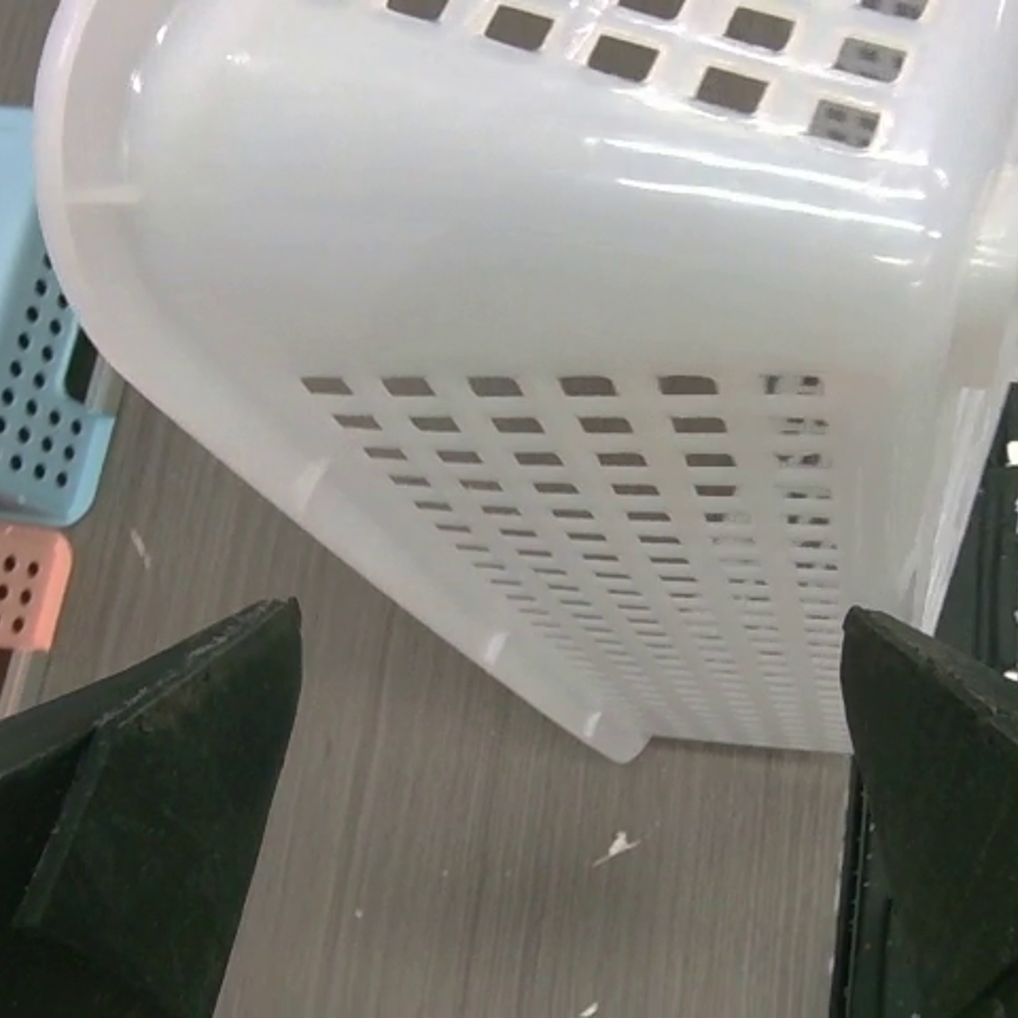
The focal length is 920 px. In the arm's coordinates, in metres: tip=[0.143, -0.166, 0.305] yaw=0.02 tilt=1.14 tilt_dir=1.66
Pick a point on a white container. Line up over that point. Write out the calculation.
White container: pixel (560, 274)
Spot straight below the gripper: (651, 694)
Gap right in the image ≈ 0.008 m, ignoring height (the point only appears left of the landing spot because of the viewpoint)
Gap up in the image ≈ 0.034 m
Image right, in the arm's axes = (cos(yaw), sin(yaw)) = (cos(0.02), sin(0.02)) = (1.000, 0.020)
Image up, in the arm's axes = (-sin(yaw), cos(yaw)) = (-0.020, 1.000)
Move = gap right × image right + gap up × image up = 0.008 × (1.000, 0.020) + 0.034 × (-0.020, 1.000) = (0.007, 0.034) m
New position = tip + move = (0.143, -0.166) + (0.007, 0.034) = (0.150, -0.132) m
Length of the move = √(0.007² + 0.034²) = 0.035 m
Lined up already (within 0.02 m)? 0.035 ≥ 0.02, so no
